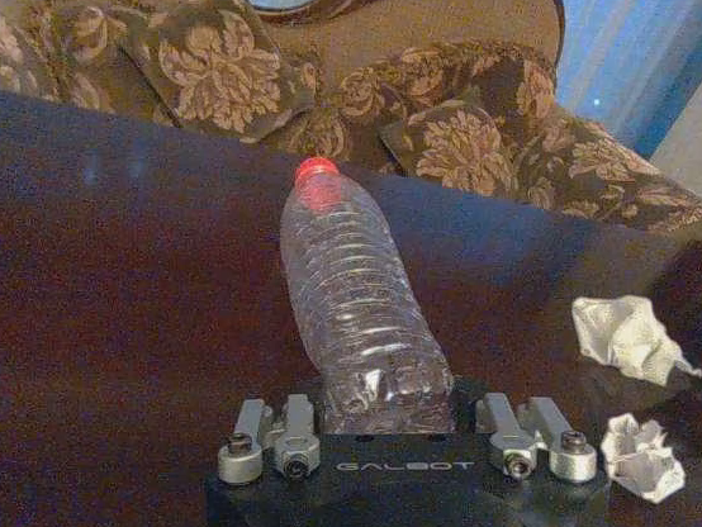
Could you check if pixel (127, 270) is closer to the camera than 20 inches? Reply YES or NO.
YES
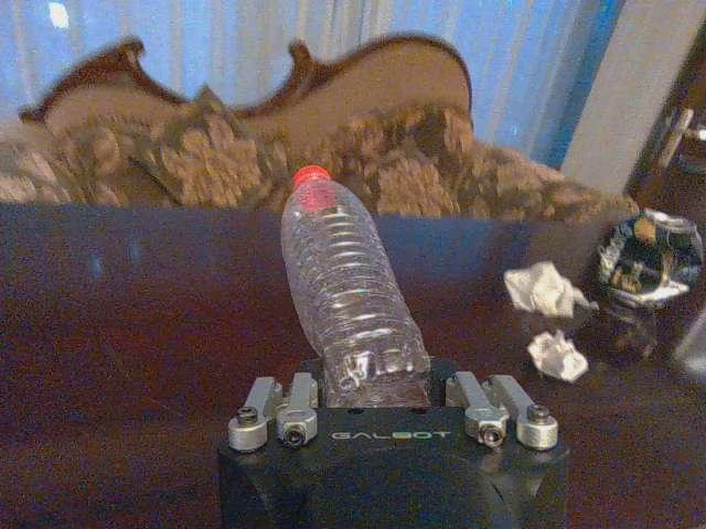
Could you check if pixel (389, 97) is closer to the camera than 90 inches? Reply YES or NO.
YES
